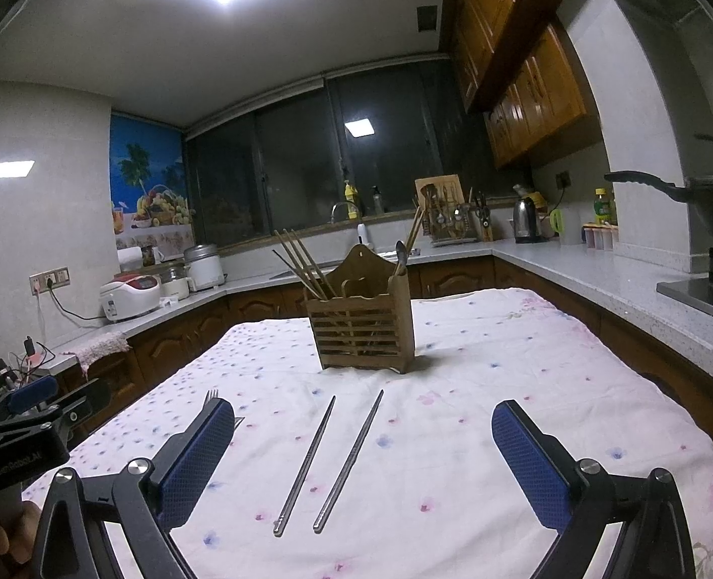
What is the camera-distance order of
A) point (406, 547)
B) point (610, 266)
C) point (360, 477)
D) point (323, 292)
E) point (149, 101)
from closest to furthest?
point (406, 547)
point (360, 477)
point (323, 292)
point (610, 266)
point (149, 101)

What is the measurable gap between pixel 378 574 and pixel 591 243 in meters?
1.24

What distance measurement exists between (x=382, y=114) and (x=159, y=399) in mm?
2205

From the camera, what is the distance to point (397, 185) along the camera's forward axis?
6.740 ft

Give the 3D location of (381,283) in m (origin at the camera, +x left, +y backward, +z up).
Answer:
(-0.040, -0.485, 0.010)

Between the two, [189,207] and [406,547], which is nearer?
[406,547]

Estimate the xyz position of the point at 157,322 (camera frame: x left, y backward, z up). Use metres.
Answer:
(0.860, -1.137, -0.130)

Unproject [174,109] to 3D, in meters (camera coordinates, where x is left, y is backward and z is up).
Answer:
(1.452, -1.859, 1.475)

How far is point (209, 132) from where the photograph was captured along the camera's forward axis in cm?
225.3

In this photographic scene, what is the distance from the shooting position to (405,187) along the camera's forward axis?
6.708ft

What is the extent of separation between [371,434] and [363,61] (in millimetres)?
2449

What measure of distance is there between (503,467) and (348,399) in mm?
220

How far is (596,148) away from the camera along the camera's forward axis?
98.1 centimetres

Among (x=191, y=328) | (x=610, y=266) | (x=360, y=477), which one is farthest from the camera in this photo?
(x=191, y=328)

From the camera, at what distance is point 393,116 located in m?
1.99

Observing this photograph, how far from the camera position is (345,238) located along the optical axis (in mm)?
2049

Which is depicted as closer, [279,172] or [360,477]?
[360,477]

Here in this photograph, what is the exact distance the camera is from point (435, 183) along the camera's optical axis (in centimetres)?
176.5

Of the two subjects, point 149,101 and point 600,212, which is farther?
point 149,101

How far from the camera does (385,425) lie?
31.2 cm

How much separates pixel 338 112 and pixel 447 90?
2.707 feet

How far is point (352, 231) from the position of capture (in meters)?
2.03

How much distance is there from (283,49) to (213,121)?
39.32 inches
